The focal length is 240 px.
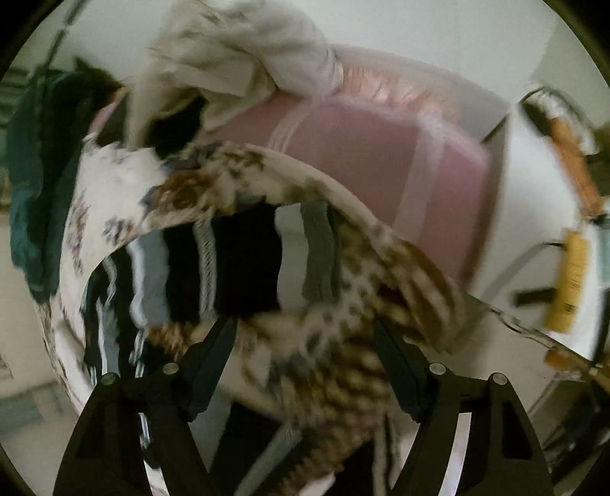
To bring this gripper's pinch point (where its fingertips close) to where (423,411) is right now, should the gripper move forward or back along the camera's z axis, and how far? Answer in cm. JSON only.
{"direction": "back", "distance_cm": 7.5}

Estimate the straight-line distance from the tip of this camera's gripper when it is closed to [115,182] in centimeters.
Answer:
34.0

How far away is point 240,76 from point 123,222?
8.97 inches

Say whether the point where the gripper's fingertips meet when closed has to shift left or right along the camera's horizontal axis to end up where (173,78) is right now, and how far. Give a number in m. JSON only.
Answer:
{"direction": "left", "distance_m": 0.124}

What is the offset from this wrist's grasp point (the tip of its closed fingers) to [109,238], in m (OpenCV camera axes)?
(-0.283, -0.064, 0.130)

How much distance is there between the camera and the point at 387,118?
0.152 metres

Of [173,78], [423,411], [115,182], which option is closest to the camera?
[423,411]

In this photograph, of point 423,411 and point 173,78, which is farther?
point 173,78

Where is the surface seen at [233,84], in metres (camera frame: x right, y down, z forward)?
(-0.063, -0.156, 0.165)

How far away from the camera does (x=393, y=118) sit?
0.151 metres

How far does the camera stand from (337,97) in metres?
0.162

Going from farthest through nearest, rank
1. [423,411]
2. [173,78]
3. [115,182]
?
[115,182] → [173,78] → [423,411]

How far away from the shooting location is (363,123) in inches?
6.13

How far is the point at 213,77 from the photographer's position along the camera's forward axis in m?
0.157

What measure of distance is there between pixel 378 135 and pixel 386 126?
0.011 metres

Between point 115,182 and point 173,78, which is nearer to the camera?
point 173,78

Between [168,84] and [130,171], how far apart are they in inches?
5.72

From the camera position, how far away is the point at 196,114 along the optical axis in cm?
18.0

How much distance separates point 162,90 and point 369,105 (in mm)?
195

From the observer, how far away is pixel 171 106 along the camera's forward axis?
0.166 meters

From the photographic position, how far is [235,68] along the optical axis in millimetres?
157

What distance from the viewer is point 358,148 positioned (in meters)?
0.155

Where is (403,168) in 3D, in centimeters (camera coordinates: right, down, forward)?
(7.1, -6.2, 14.6)

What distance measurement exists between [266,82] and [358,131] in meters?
0.100

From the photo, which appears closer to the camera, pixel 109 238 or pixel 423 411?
pixel 423 411

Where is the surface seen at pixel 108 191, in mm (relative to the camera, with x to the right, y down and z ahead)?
(-304, -103, 265)

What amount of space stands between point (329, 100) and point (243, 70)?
0.283ft
